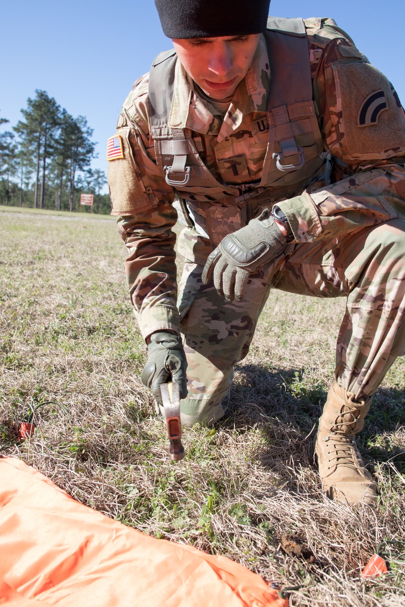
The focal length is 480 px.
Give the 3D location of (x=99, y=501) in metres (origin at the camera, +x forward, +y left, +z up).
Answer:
(1.61, 0.35, -0.67)

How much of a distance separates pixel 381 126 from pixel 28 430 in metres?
1.84

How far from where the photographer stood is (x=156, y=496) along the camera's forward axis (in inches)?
64.4

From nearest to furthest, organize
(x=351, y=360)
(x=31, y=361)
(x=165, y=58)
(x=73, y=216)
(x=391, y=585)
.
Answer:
(x=391, y=585), (x=351, y=360), (x=165, y=58), (x=31, y=361), (x=73, y=216)

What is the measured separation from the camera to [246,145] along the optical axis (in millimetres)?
2019

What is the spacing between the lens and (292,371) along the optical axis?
9.17 feet

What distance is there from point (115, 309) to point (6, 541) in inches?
95.0

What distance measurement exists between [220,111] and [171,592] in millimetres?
1742

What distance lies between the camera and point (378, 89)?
5.88 ft

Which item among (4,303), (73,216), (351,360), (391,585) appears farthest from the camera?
(73,216)

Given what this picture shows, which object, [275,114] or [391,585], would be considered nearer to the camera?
[391,585]

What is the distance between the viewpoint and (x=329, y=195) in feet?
5.75

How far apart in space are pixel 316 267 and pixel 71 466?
4.33ft

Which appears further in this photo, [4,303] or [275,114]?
[4,303]

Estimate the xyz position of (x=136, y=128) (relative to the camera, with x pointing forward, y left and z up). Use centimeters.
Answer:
(207, 29, 76)

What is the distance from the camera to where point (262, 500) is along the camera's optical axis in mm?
1597

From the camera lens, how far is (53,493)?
5.12ft

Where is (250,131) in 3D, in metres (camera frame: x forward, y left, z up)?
(1.99, -0.20, 0.72)

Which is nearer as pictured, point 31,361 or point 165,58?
point 165,58

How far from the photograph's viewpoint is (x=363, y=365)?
176 centimetres

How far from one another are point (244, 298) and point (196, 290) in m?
0.26

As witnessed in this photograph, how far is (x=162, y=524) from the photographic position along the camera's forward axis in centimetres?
151

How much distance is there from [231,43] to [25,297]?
9.03 ft
